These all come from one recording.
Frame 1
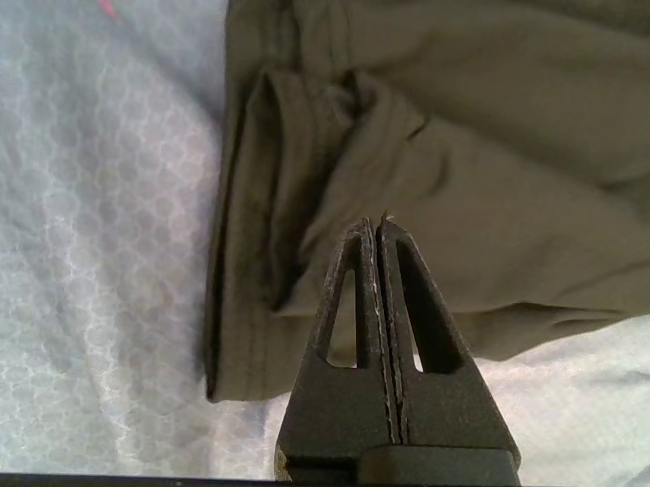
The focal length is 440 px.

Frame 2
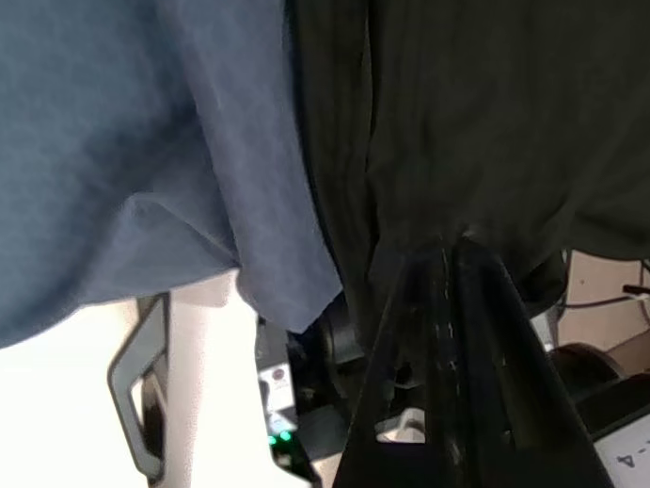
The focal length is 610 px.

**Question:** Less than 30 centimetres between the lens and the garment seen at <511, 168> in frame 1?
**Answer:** Yes

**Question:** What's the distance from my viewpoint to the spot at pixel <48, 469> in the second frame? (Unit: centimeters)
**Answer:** About 50.9 centimetres from the camera.

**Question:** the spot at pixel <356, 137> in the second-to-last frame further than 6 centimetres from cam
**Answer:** Yes

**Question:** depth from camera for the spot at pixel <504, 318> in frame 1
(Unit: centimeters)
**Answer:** The camera is 20.1 centimetres from the spot at pixel <504, 318> in frame 1.

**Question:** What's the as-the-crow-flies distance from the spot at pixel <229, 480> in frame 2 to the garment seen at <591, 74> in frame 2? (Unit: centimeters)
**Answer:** 50.0 centimetres or so.

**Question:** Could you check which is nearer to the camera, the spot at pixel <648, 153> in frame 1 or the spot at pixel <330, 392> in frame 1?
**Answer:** The spot at pixel <330, 392> in frame 1, I think.

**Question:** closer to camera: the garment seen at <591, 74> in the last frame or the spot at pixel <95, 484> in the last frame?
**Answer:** The garment seen at <591, 74> in the last frame is closest.

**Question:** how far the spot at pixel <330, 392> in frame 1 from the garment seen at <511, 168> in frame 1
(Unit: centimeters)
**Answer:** Just about 14.0 centimetres.

